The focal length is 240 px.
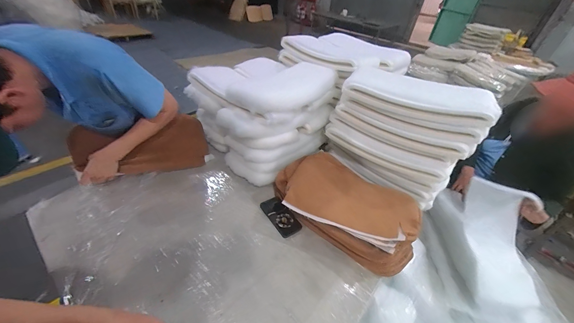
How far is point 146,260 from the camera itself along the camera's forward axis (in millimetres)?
690

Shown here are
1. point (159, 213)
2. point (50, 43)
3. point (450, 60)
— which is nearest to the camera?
point (50, 43)

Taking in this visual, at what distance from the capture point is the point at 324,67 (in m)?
1.011

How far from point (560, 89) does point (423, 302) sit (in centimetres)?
106.9

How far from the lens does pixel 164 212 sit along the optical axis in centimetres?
81.9

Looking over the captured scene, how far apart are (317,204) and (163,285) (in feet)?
1.641

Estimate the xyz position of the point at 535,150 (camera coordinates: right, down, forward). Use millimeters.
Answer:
(1186, -51, 1153)

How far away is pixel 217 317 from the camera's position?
60.5cm

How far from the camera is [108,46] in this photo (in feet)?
2.160

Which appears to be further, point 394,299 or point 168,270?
point 394,299

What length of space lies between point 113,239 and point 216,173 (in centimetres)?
40.1

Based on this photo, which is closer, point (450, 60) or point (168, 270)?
point (168, 270)

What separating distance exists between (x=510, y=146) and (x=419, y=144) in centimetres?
78.7

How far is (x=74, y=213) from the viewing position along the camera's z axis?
0.775 m

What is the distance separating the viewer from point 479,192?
41.75 inches

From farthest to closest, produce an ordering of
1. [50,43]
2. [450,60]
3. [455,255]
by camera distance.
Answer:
[450,60] → [455,255] → [50,43]

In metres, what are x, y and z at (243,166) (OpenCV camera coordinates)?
(-0.169, 0.018, 0.943)

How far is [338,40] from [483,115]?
748 millimetres

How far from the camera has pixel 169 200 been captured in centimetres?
85.7

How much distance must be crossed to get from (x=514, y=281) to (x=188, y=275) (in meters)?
1.226

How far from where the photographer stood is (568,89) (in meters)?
1.008

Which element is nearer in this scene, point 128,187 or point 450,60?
point 128,187

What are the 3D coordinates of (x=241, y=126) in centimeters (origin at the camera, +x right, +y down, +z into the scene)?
(-15.3, -11.7, 81.8)
